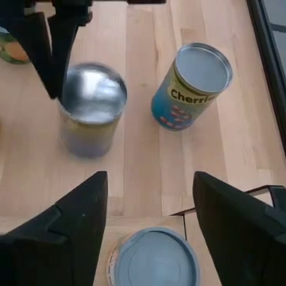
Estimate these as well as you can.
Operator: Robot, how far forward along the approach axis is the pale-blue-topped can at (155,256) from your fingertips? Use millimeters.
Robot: 55
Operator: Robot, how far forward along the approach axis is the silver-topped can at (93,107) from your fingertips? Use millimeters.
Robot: 133
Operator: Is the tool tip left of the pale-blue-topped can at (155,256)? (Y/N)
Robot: Y
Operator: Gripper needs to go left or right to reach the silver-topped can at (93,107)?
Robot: left
